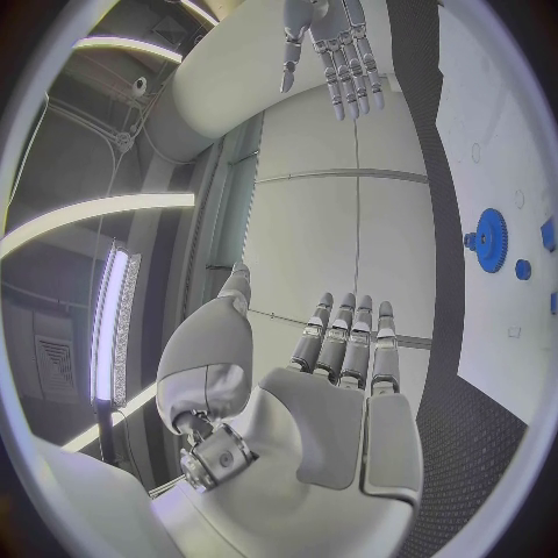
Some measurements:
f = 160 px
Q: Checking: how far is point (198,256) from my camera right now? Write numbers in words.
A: One hundred sixty-five centimetres
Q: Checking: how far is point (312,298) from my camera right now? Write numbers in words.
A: One hundred three centimetres
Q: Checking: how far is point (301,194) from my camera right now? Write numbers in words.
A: One hundred sixteen centimetres
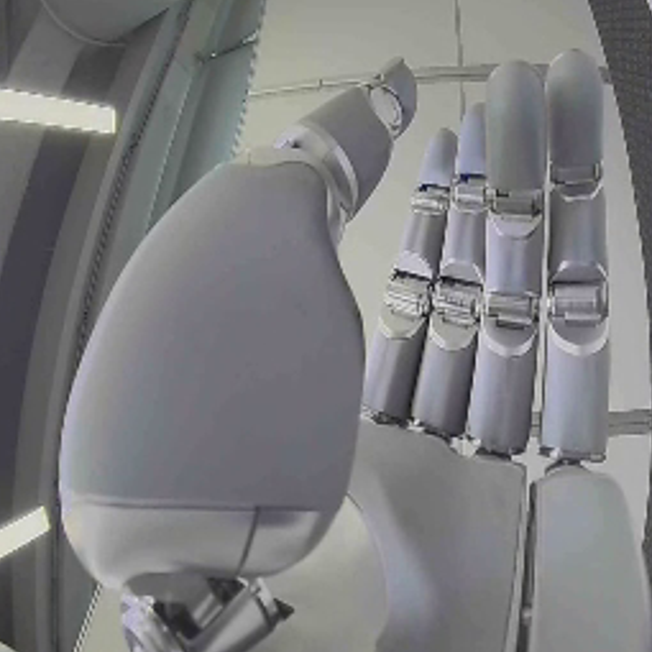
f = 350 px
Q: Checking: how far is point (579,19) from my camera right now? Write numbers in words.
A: Eighty-two centimetres
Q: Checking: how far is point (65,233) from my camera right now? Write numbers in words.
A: One hundred forty-four centimetres
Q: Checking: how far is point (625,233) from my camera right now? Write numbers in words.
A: Seventy-nine centimetres
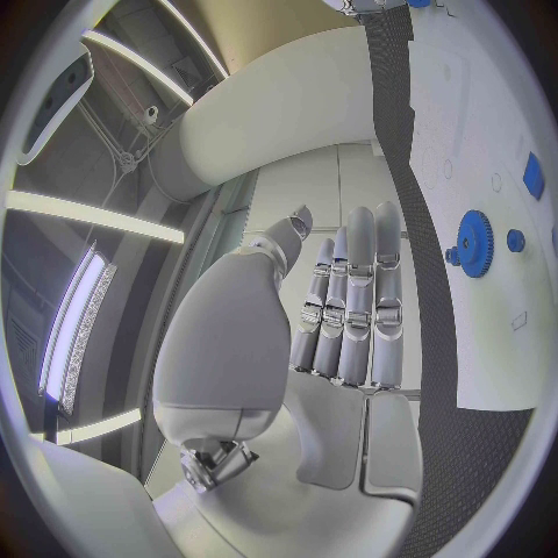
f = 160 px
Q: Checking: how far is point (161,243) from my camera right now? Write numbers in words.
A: One hundred fifty-three centimetres
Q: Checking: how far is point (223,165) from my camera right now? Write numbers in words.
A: One hundred forty-three centimetres
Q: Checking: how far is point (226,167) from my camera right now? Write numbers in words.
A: One hundred forty-five centimetres
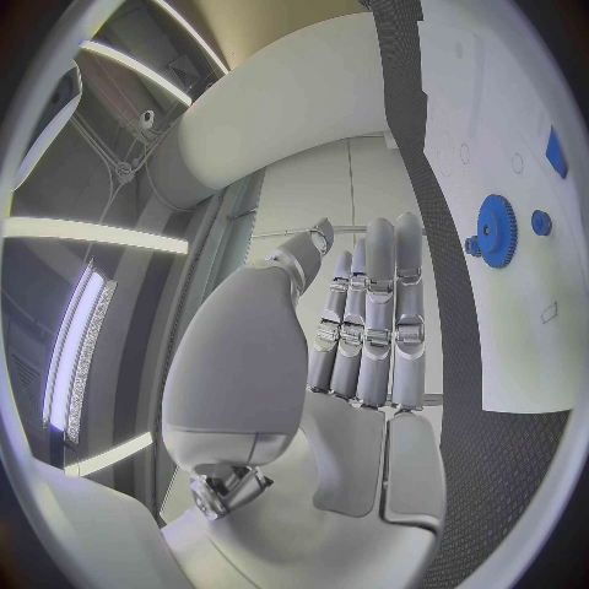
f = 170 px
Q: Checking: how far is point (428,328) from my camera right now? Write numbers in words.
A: Eighty-three centimetres
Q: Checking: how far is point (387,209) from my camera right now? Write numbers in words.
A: One hundred ten centimetres
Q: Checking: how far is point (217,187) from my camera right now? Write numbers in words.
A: One hundred fifty-seven centimetres
